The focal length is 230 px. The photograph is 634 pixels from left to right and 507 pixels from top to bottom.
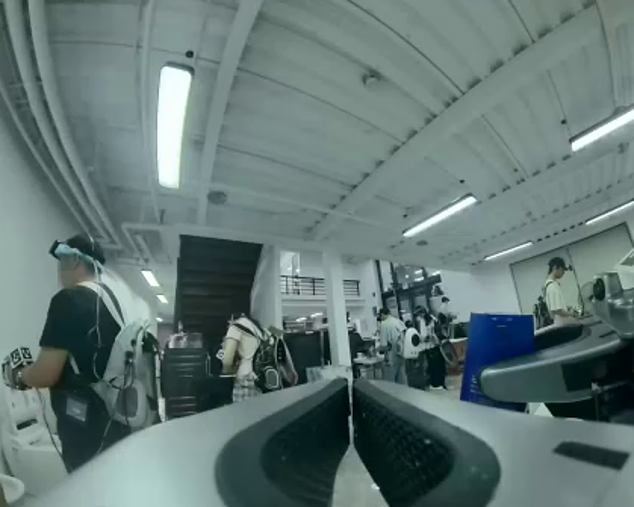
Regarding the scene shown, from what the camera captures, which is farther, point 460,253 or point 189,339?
point 460,253

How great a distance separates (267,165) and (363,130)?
1049 mm

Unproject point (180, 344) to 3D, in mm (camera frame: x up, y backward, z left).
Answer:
(-1488, -3486, 2337)

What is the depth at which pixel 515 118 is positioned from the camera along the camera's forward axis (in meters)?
1.665

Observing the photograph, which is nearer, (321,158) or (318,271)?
(321,158)

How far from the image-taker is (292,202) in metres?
2.666

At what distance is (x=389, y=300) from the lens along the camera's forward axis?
476.8cm

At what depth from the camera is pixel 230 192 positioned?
2.771m

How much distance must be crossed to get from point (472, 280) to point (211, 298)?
221.67 inches

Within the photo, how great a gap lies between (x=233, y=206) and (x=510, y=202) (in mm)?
4079

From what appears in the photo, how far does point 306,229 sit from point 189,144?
219.2cm

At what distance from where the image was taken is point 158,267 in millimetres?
3786

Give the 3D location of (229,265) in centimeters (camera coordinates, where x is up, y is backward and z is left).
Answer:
(-20.7, -408.0, 159.0)

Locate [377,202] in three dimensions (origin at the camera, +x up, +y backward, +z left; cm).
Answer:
(74.4, -315.9, -84.9)

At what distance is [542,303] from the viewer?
1887 mm

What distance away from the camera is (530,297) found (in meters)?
3.807

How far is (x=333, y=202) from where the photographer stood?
3.092 m

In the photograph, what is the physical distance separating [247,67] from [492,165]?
9.467ft

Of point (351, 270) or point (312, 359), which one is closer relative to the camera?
point (312, 359)

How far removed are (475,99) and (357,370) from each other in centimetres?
414.0

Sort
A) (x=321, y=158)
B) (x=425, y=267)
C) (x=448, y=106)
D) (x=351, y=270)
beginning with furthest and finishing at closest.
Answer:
(x=351, y=270)
(x=425, y=267)
(x=321, y=158)
(x=448, y=106)

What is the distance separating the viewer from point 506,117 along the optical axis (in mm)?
1676

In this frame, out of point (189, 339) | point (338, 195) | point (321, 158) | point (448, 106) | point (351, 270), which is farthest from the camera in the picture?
point (351, 270)
